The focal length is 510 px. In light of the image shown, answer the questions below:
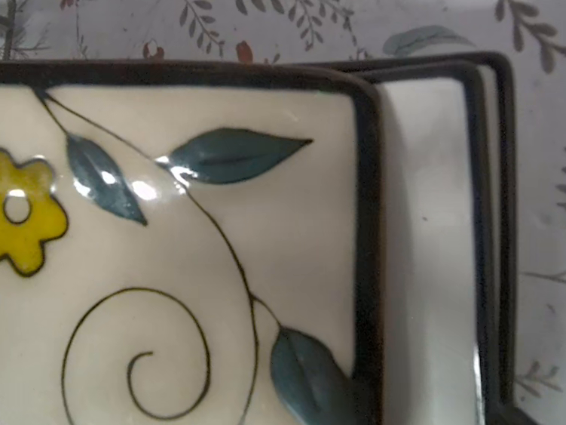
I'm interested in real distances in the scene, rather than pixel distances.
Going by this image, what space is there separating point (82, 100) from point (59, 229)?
33 millimetres

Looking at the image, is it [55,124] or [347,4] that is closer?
[55,124]

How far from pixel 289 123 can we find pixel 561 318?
0.263ft

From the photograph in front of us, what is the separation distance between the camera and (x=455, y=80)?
0.356 ft

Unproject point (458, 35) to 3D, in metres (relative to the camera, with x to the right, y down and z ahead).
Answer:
(0.048, -0.047, 0.141)

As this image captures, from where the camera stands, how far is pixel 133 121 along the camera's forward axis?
0.128 meters

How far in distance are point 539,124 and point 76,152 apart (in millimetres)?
121

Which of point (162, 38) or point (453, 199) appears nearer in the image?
point (453, 199)

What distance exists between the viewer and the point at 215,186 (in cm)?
12.6

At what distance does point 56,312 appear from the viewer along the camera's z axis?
136 millimetres

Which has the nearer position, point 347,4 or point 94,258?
point 94,258

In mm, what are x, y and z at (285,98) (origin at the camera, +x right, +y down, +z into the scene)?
(0, -27, 122)

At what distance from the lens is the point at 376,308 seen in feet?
0.391

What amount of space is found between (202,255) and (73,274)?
0.123ft

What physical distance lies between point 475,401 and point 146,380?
0.251 ft

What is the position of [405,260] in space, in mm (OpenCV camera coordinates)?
(27, 9, 119)

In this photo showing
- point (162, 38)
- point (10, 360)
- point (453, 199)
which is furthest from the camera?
point (162, 38)

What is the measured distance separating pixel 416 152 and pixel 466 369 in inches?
1.78

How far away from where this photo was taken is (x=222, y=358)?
0.127 m

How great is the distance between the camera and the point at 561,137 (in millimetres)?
130

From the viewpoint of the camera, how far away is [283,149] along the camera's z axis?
12.3cm

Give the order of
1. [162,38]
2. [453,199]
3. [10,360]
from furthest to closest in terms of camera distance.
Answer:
[162,38]
[10,360]
[453,199]

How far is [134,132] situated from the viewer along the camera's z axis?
128 mm
